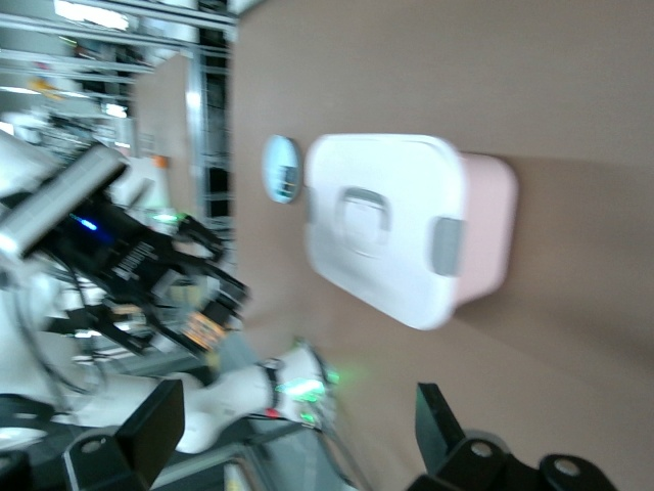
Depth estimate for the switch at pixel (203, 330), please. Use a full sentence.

The switch at pixel (203, 330) lies at roughly 0.375 metres from the camera.

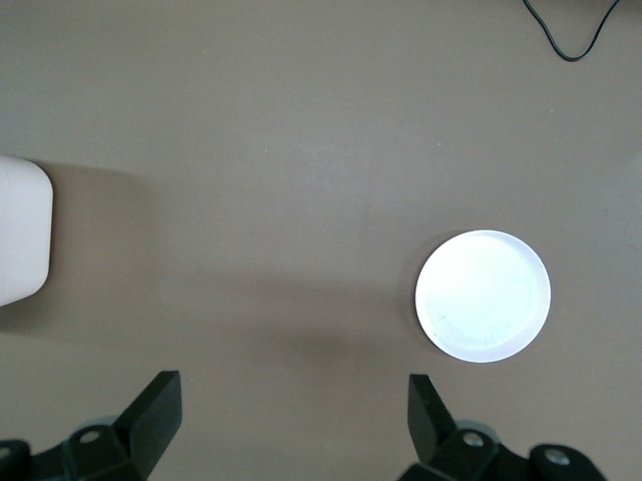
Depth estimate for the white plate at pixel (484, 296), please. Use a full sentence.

The white plate at pixel (484, 296) lies at roughly 0.547 metres from the camera.

